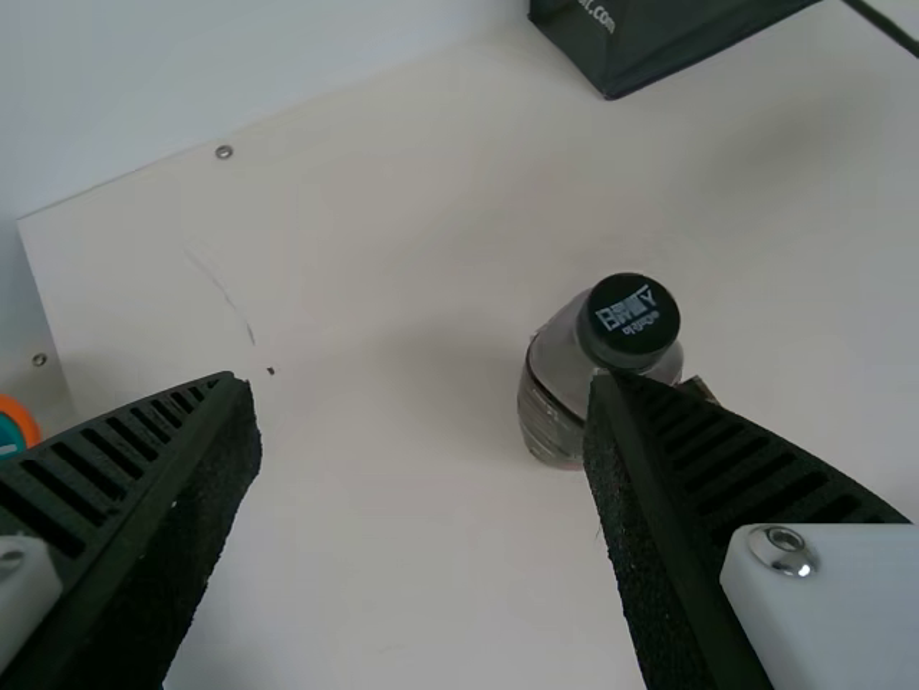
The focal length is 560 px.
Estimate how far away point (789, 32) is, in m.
0.531
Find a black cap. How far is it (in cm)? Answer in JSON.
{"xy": [629, 315], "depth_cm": 22.6}
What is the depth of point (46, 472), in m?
0.084
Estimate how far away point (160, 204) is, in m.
0.449
